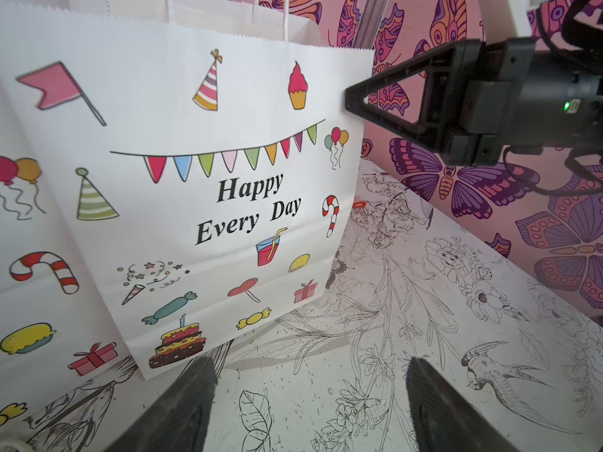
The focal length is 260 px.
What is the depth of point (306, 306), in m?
0.35
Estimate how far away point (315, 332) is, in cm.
32.9
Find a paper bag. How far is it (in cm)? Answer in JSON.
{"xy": [191, 132], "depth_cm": 14.7}
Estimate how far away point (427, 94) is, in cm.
18.5
